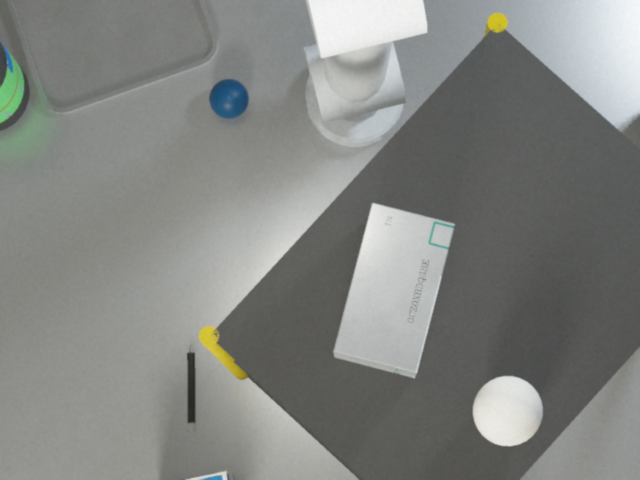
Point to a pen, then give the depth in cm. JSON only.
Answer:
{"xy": [191, 389], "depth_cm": 240.4}

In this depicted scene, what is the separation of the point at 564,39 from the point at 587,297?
0.62 meters

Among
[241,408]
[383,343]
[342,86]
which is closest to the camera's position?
[383,343]

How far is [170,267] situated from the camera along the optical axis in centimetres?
242.8

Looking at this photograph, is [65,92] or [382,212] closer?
[382,212]

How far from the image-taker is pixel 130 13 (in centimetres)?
245.8

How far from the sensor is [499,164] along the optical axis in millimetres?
1900

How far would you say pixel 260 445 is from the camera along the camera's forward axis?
7.890 ft

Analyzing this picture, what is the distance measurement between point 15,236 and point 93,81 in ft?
0.61

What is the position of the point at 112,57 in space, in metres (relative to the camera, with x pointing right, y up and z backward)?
(-0.225, 0.198, -2.453)

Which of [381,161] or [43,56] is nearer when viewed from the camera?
[381,161]

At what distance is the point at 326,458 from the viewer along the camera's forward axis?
7.880 ft

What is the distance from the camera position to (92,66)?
2452 millimetres

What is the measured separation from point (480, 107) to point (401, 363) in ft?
0.80

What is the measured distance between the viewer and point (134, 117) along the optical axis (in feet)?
8.03

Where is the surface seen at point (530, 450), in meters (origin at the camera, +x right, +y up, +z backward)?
(0.174, -0.174, -1.872)

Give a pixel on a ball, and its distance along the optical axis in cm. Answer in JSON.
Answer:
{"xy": [507, 411], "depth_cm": 182.0}

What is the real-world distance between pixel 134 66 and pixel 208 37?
0.09 metres

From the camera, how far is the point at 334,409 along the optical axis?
187.9 centimetres
